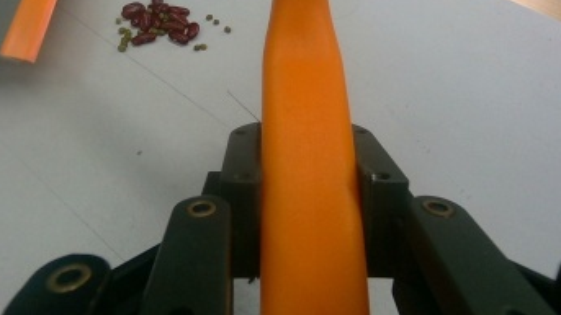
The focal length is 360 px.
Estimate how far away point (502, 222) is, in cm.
20.4
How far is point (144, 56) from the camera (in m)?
0.245
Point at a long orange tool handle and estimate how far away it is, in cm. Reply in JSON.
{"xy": [313, 250], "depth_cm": 7.4}
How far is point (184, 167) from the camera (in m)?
0.201
